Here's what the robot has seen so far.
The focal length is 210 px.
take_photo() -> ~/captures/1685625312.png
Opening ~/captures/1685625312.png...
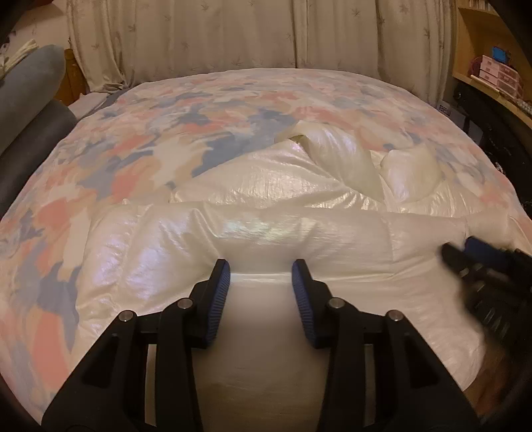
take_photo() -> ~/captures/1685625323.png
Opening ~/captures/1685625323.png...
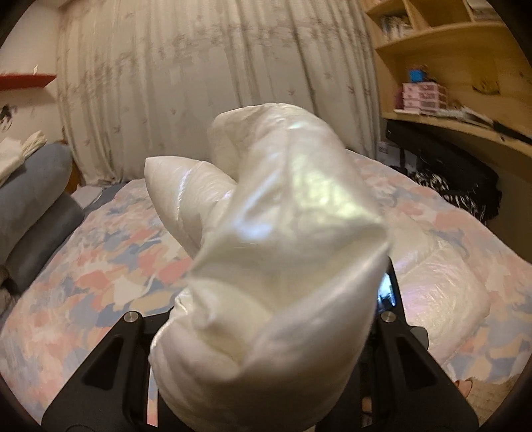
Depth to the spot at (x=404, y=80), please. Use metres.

1.083

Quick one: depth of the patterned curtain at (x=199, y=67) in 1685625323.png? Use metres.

1.172

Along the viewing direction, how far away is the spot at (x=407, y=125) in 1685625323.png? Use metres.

1.073

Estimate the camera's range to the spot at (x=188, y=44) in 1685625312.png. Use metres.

0.894

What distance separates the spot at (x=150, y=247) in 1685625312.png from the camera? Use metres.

0.119

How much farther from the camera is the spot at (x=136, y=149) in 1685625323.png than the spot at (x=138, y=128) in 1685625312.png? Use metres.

0.962

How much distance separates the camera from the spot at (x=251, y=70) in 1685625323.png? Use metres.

1.223

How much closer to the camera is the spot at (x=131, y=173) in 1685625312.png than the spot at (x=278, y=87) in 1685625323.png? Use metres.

1.004

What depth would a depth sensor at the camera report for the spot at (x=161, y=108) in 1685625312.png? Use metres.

0.525

